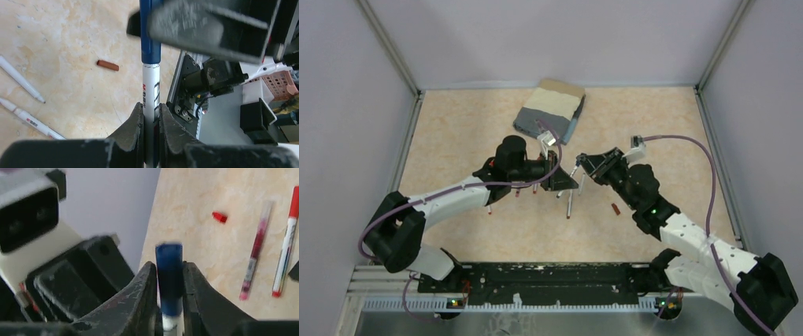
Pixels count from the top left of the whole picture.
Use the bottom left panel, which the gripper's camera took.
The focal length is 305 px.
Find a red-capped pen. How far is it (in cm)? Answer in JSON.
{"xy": [286, 240], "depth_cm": 37.2}
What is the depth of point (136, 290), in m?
0.107
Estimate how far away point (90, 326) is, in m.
0.076
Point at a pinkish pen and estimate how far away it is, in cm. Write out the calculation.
Position in the image: (256, 250)
Opposite edges: (243, 299), (269, 202)
Apparent size = sqrt((269 - 243)^2 + (299 - 202)^2) = 100 px
Actual size: about 14.0 cm
Depth = focal length * actual size / apparent size = 305 * 14.0 / 100 = 42.7 cm
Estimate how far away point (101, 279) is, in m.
0.198
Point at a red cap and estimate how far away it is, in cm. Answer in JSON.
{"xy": [219, 217], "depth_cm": 50.8}
